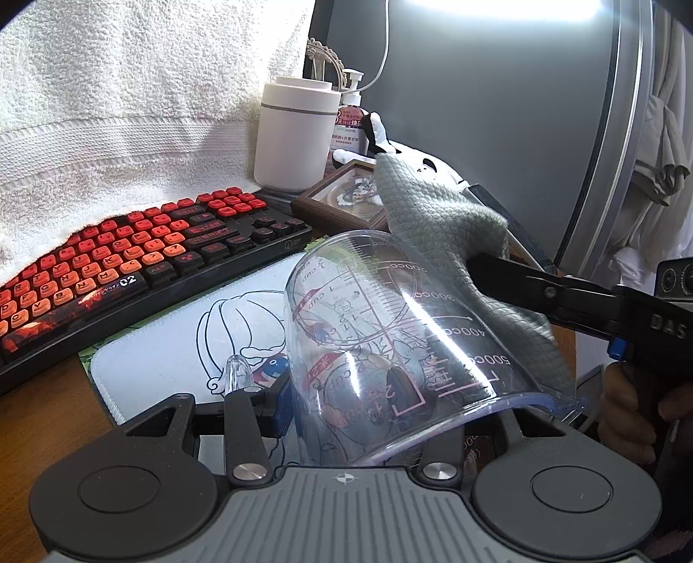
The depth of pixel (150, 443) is 6 centimetres.
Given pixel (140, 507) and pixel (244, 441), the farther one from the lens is pixel (244, 441).
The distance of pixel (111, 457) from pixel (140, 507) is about 2 centimetres.
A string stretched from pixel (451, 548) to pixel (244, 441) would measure 5 centimetres.
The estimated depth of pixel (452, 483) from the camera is 5 centimetres.
